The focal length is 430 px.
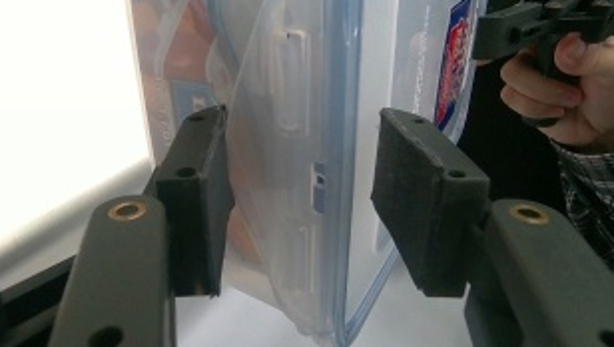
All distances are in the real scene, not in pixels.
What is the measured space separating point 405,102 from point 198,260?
126 mm

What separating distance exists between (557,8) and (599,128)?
4.74 inches

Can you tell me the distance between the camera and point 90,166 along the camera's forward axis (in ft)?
1.20

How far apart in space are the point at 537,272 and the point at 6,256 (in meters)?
0.33

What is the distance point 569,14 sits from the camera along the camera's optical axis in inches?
9.65

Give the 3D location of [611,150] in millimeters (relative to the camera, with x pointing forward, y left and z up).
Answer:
(335, -224, 17)

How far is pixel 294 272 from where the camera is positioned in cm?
15.5

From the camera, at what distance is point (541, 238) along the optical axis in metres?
0.07

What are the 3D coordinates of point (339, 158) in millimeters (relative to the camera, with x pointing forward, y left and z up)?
(122, -9, 4)

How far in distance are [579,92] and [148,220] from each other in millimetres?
311

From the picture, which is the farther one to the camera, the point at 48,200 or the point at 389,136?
the point at 48,200

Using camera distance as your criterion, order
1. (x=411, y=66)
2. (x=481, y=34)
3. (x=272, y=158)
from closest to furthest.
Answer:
1. (x=272, y=158)
2. (x=411, y=66)
3. (x=481, y=34)

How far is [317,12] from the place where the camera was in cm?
10.2

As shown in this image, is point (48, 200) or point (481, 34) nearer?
point (481, 34)

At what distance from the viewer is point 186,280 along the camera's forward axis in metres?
0.09

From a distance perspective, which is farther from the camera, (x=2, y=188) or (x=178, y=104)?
(x=2, y=188)

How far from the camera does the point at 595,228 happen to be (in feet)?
1.32

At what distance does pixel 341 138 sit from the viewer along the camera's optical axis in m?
0.12

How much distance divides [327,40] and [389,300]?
0.42m

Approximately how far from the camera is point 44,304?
7.1cm

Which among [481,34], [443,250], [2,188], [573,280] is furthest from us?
[2,188]

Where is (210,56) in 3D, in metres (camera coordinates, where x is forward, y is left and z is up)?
(0.137, 0.032, 0.038)

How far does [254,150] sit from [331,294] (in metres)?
0.06
